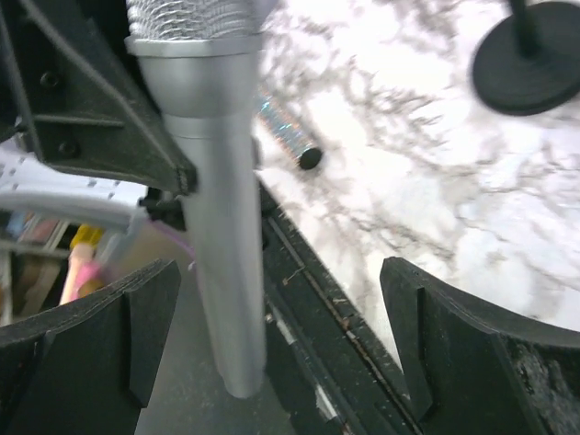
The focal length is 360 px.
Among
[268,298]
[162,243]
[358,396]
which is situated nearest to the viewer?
[358,396]

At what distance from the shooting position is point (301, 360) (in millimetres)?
435

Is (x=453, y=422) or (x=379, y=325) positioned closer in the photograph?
(x=453, y=422)

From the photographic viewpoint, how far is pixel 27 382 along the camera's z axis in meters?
0.065

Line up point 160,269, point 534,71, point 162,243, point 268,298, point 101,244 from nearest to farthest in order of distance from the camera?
1. point 160,269
2. point 534,71
3. point 268,298
4. point 162,243
5. point 101,244

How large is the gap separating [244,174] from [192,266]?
505mm

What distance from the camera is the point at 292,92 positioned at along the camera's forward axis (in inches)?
22.02

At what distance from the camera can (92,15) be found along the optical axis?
0.155m

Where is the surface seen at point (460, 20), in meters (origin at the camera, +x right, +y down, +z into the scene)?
(0.193, -0.222, 0.402)

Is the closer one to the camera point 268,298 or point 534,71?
point 534,71

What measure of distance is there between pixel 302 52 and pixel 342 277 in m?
0.360

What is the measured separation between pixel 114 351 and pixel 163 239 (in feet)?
2.094

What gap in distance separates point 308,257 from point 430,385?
371mm

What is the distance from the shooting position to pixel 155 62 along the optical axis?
4.71 inches

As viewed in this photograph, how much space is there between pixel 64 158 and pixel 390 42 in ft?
1.389

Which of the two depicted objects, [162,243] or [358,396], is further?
[162,243]

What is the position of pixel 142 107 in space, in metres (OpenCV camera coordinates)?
(-0.057, -0.042, 0.138)

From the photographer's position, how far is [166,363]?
0.610 m

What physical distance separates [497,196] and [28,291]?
3.072 metres

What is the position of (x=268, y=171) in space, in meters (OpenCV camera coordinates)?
(-0.032, -0.070, 0.555)

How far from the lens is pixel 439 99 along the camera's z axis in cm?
39.7

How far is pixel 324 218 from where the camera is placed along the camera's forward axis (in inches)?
18.28

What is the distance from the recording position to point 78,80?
0.492 feet
